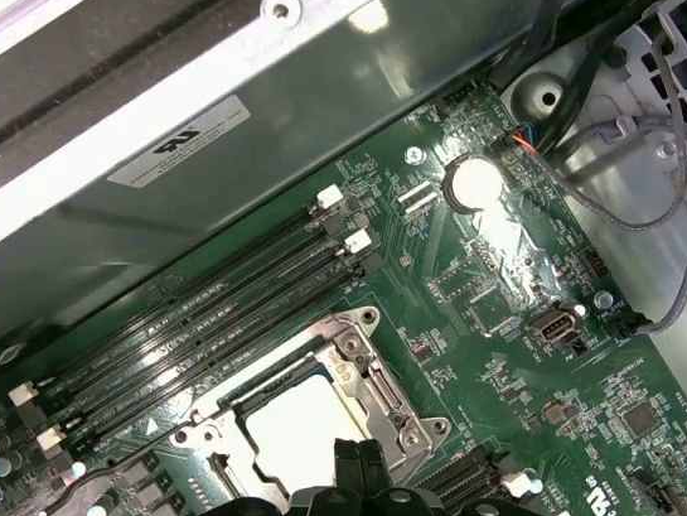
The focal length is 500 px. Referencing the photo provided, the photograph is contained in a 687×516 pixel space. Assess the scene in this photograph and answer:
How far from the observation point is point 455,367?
211 millimetres

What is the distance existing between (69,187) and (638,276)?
23.7cm

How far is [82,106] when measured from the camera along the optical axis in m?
0.060

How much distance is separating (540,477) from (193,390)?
0.152m

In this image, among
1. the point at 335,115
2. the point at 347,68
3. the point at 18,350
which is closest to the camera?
the point at 347,68

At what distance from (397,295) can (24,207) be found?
0.164 metres

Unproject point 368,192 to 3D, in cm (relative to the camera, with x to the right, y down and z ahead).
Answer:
(1.1, -2.7, 21.0)

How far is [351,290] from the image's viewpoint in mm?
210

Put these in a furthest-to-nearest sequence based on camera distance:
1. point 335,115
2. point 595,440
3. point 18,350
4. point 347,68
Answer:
point 595,440
point 18,350
point 335,115
point 347,68

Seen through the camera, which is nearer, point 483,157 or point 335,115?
point 335,115

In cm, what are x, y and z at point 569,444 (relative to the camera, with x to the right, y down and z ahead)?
(9.6, 8.0, 21.3)

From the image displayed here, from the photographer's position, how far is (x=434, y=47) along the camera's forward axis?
15.1 centimetres

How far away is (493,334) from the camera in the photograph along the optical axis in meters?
0.212

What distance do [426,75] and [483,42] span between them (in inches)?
1.05

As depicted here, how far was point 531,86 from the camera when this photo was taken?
22.8cm

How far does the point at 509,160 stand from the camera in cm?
21.2

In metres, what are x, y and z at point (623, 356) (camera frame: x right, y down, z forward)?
(0.119, 0.042, 0.214)

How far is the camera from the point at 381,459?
136 mm

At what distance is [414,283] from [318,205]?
0.173ft

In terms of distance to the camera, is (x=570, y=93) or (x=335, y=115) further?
(x=570, y=93)

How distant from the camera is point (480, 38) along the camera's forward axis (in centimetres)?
17.6

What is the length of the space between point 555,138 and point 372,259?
10.5 cm
